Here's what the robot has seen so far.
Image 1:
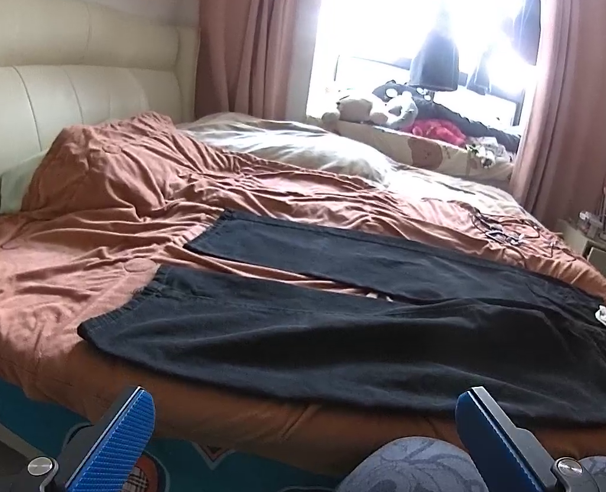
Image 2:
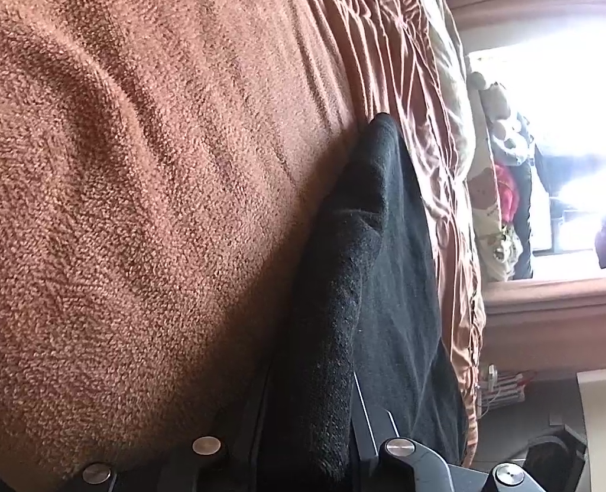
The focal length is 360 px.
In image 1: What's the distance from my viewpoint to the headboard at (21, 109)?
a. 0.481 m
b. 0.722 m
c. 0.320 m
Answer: b. 0.722 m
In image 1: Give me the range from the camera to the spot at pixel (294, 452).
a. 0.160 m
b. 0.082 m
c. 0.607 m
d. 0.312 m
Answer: d. 0.312 m
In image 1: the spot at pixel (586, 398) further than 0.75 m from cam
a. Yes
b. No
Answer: b. No
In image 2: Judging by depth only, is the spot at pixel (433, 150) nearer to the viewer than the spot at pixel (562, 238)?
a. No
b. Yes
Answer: b. Yes
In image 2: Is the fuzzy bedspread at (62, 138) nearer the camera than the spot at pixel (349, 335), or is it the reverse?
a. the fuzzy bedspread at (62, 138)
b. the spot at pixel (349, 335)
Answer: a. the fuzzy bedspread at (62, 138)
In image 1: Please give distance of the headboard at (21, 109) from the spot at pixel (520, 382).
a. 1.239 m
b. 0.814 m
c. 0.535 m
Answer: a. 1.239 m
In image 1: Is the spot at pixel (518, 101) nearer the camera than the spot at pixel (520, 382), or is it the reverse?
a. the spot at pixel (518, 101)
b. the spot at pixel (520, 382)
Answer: b. the spot at pixel (520, 382)
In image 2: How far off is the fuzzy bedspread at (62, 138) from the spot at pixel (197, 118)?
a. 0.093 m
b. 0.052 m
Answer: b. 0.052 m
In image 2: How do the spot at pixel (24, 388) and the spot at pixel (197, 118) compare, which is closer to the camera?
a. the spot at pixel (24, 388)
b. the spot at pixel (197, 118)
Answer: a. the spot at pixel (24, 388)
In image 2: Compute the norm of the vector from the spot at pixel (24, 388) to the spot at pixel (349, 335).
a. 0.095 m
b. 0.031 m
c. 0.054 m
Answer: a. 0.095 m
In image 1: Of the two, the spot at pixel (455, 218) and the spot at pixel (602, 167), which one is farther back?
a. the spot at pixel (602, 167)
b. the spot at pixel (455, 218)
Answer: a. the spot at pixel (602, 167)
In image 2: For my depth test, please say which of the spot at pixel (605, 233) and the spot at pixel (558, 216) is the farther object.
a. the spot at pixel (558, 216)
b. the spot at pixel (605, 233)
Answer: a. the spot at pixel (558, 216)
